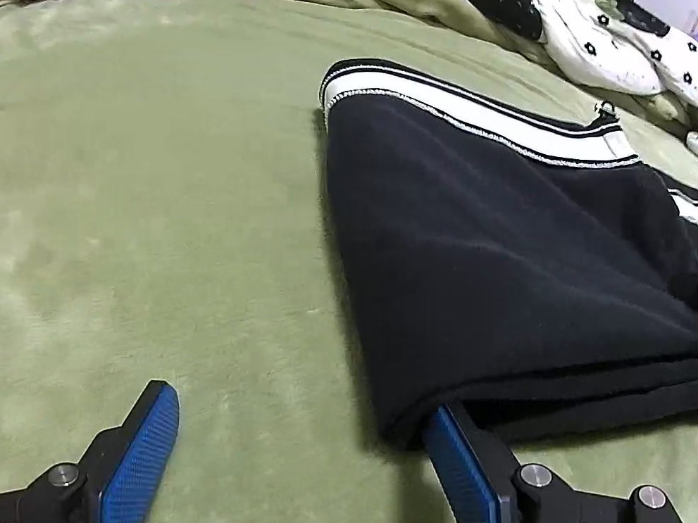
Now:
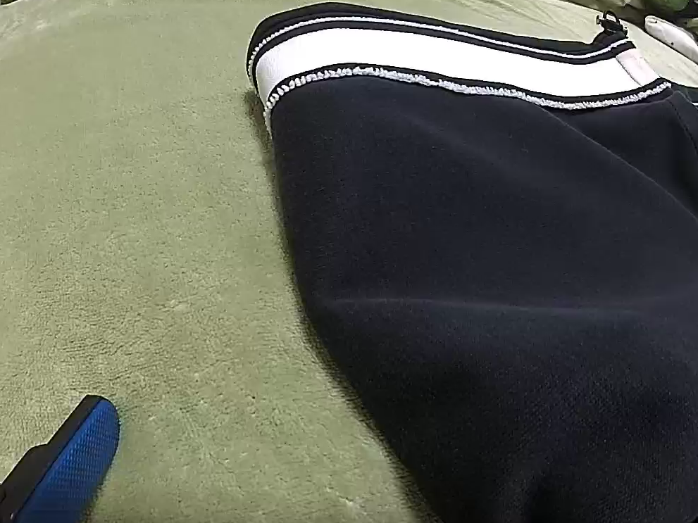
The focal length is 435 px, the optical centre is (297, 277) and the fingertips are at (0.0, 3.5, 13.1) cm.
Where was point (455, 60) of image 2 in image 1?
[465, 111]
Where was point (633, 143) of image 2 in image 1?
[595, 194]
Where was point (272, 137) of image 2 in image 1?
[327, 137]
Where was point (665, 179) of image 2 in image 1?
[614, 224]
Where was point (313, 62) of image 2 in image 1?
[363, 85]
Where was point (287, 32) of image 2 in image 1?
[352, 69]
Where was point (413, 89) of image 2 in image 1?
[425, 115]
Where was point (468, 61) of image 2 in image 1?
[476, 119]
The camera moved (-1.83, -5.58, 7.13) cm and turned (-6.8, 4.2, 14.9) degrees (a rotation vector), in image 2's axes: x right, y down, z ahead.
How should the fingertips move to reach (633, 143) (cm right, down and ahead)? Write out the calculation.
Match in image 1: (595, 194)
Lens distortion: too large to triangulate
Estimated depth ≈ 16.8 cm
Right of the camera ≈ 17.5 cm
Down from the camera ≈ -7.0 cm
Offset = (right, down, depth) - fingertips = (17.5, -7.0, 16.8) - (0.0, 3.5, 13.1) = (17.5, -10.5, 3.7) cm
Between the fingers? no
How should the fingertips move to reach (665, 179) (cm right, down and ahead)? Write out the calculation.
Match in image 1: (614, 224)
Lens distortion: too large to triangulate
Estimated depth ≈ 16.1 cm
Right of the camera ≈ 19.1 cm
Down from the camera ≈ -5.1 cm
Offset = (right, down, depth) - fingertips = (19.1, -5.1, 16.1) - (0.0, 3.5, 13.1) = (19.1, -8.6, 3.0) cm
Between the fingers? no
